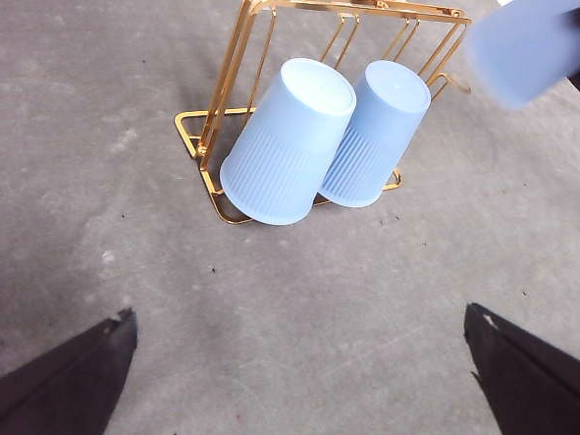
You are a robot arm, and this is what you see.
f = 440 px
Input: I need to know which of the surface at 47,256 and the surface at 72,347 is farther from the camera.
Output: surface at 47,256
Input: Looking at this photo, what's the depth of the surface at 431,363? In centimeters, please. Just the number.
Output: 39.1
Input: I'd like the distance from the camera to the surface at 493,229. In centimeters, please. Just the number.
Output: 52.5
Input: Depth to the surface at 158,412, please. In centimeters, please. Just the number.
Output: 29.4
Input: depth of the surface at 134,433
In centimeters, please. Just the number.
Output: 28.3
